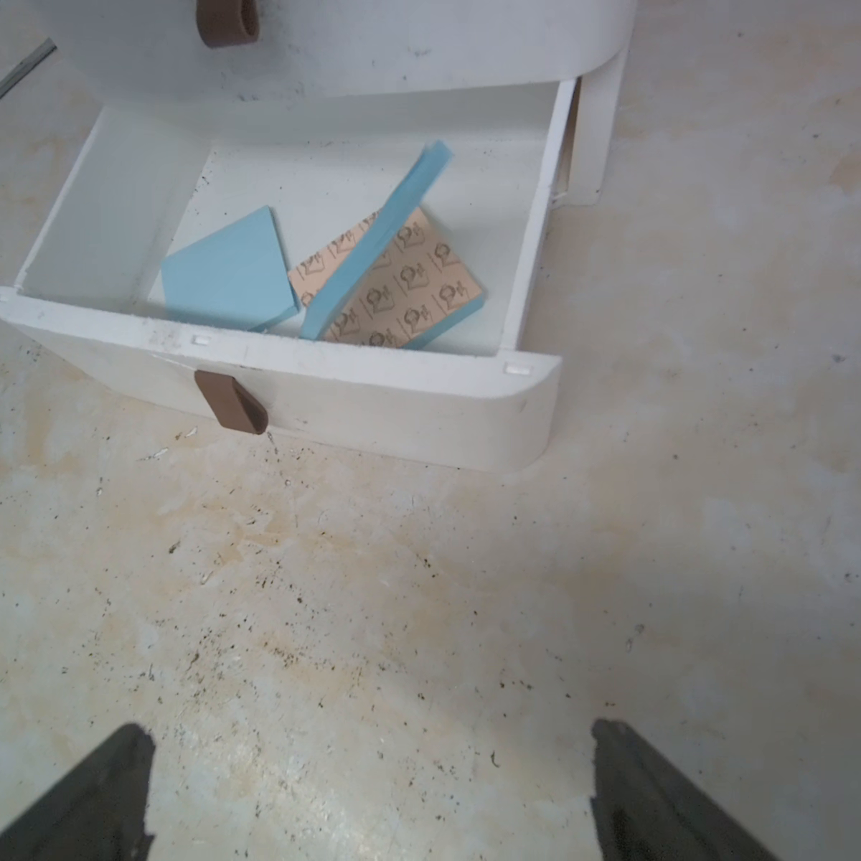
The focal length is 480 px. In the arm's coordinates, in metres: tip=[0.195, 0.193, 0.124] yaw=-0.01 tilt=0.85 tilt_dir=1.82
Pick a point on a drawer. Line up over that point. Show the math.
Drawer: at (367, 404)
Spot straight below the gripper: (454, 678)
Offset right in the image ≈ -0.021 m
Offset up in the image ≈ 0.093 m
Image right, in the arm's axes = (cos(yaw), sin(yaw)) = (cos(-0.01), sin(-0.01)) = (1.000, -0.010)
Image up, in the arm's axes = (-sin(yaw), cos(yaw)) = (0.010, 1.000)
Move = offset right * image right + offset up * image up = -0.021 * (1.000, -0.010) + 0.093 * (0.010, 1.000) = (-0.020, 0.093) m
Target = tip + move = (0.195, 0.193) + (-0.020, 0.093) = (0.175, 0.286) m
Length of the move = sqrt((-0.020)^2 + 0.093^2) = 0.095 m
Lined up to begin with (within 0.02 m)? 0.095 >= 0.02, so no
